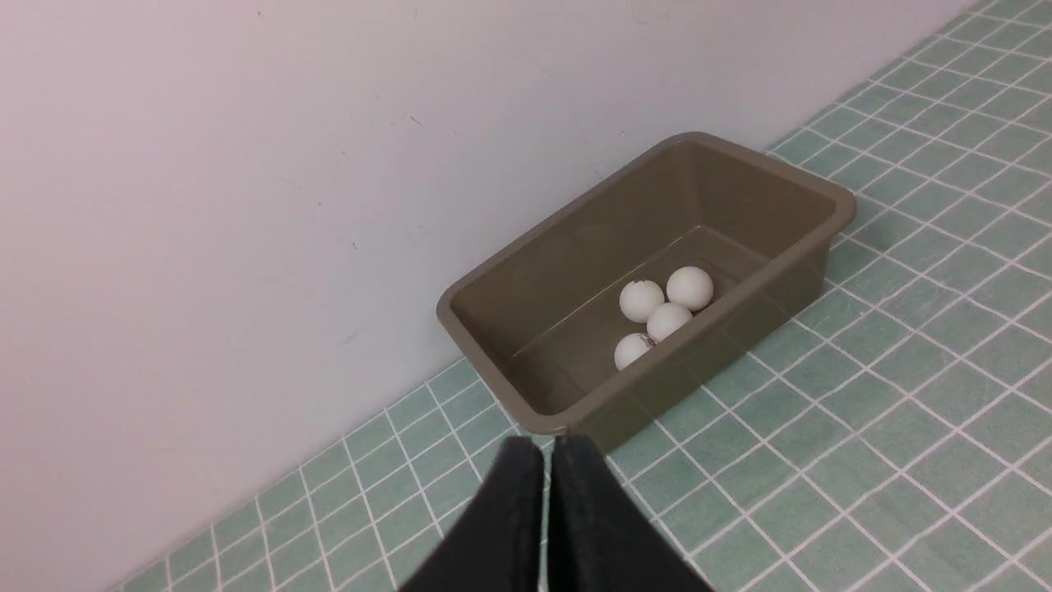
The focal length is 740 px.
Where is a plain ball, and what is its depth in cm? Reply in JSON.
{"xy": [688, 286], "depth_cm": 63.4}
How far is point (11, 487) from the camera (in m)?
0.59
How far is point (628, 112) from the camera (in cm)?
69.0
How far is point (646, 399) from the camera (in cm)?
55.7
